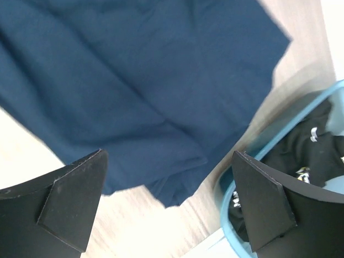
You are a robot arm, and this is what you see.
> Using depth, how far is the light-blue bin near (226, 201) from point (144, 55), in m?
It comes to 0.239 meters.
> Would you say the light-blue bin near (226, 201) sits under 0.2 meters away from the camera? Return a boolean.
False
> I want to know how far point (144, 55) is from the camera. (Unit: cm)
I'd say 30.3 centimeters.
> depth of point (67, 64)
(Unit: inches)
Looks like 10.1 inches.
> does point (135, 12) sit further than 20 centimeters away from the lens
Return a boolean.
True
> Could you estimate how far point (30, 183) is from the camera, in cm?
The depth is 8.7 centimeters.
